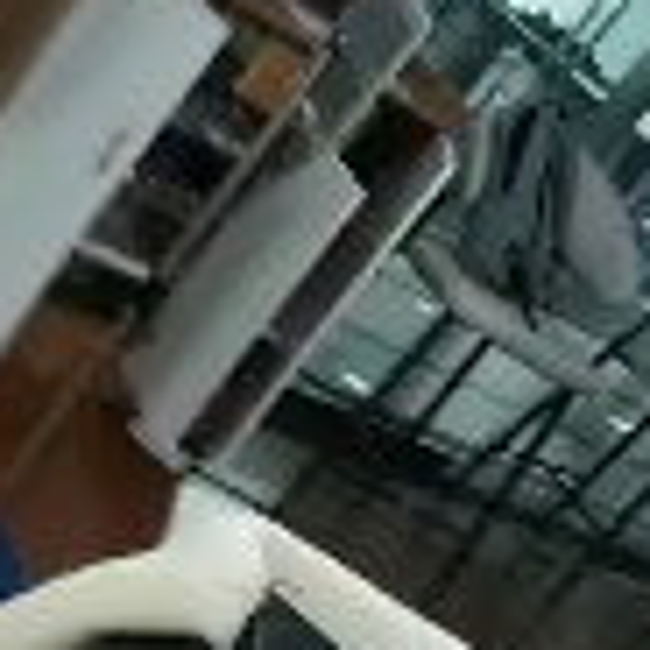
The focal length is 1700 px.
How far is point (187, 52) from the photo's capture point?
2032 millimetres

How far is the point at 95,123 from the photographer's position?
208.4 cm

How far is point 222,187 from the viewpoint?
7.824 feet

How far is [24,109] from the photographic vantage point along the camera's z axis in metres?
2.121

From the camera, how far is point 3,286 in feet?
7.062

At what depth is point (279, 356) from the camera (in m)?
2.489

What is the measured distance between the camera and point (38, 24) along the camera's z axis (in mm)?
2116
